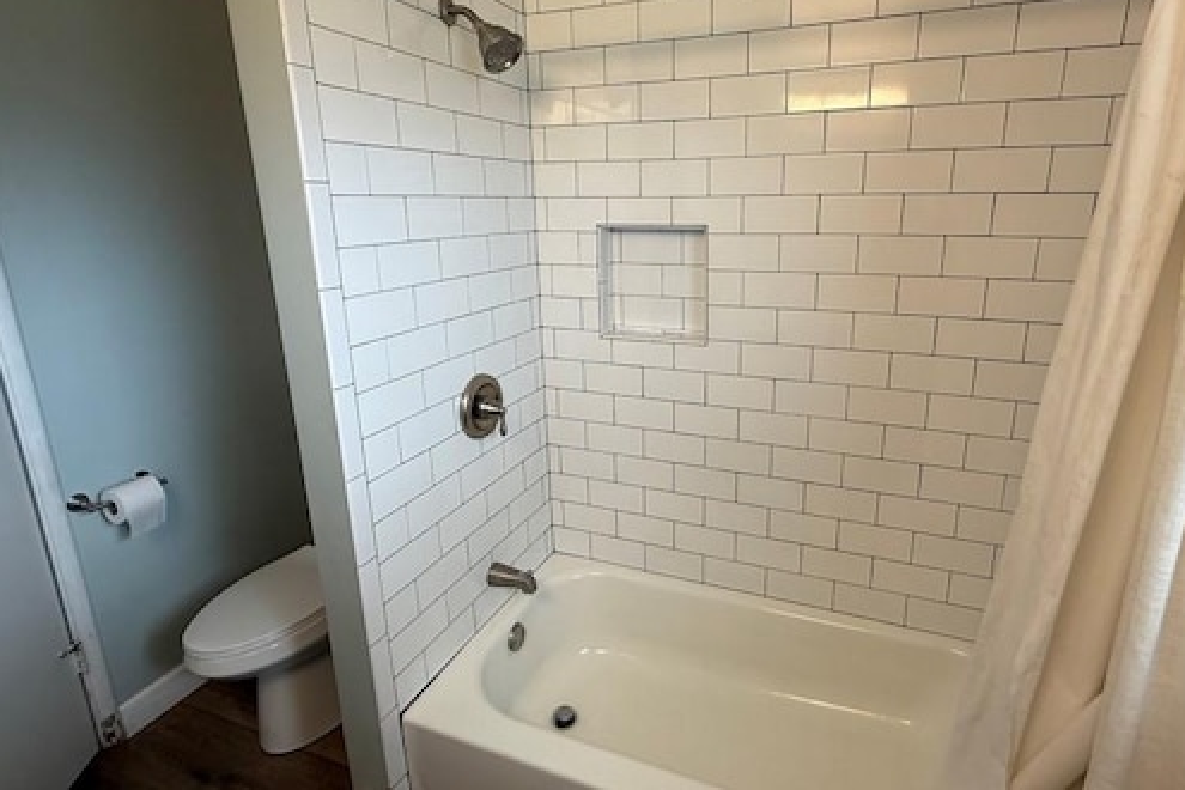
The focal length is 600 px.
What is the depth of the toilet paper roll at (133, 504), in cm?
164.1
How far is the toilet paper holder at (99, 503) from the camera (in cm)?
157.7
